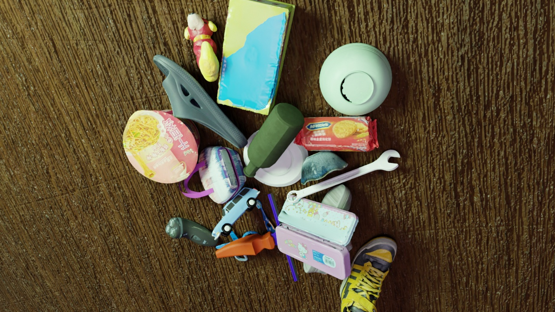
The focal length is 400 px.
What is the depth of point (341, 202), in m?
0.902
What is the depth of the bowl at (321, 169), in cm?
88.5
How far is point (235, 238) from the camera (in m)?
1.048
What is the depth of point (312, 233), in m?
0.871
